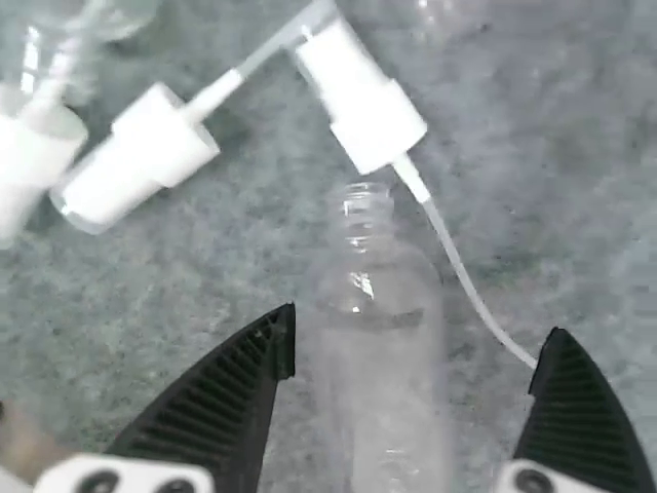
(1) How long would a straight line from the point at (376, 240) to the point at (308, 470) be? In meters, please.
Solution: approx. 0.097 m
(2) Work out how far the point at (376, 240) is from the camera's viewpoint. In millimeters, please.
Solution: approx. 155 mm
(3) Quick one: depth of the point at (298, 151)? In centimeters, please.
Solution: approx. 14.3 cm
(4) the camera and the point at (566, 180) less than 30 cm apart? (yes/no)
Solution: yes
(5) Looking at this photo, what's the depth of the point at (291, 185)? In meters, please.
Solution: approx. 0.146 m
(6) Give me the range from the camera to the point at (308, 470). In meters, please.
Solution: approx. 0.182 m
